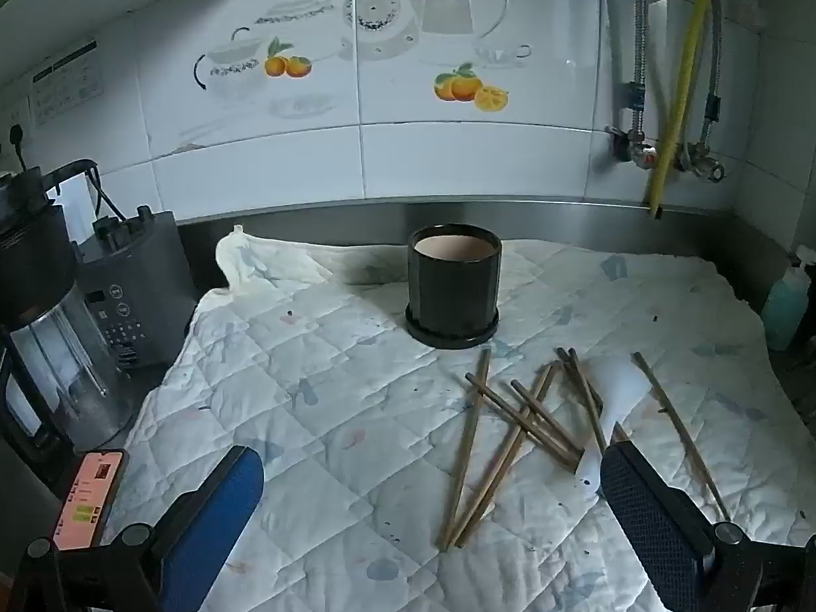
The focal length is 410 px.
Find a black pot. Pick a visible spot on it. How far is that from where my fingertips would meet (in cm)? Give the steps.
Where the fingertips would meet: pixel (429, 433), depth ≈ 13.1 cm
Black pot: pixel (453, 263), depth ≈ 40.8 cm
Ahead = object depth - fingertip depth = 40.8 - 13.1 = 27.7 cm
Right of the fingertips ≈ 2.4 cm
Down from the fingertips ≈ -9.8 cm
Distance = √(ahead² + right² + down²) = √(27.7² + 2.4² + (-9.8)²) = 29.5 cm
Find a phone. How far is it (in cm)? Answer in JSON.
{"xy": [95, 484], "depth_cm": 27.9}
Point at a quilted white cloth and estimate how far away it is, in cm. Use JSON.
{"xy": [335, 601], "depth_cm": 23.7}
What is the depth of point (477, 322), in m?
0.461
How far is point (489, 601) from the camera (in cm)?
23.7
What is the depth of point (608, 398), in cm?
38.4
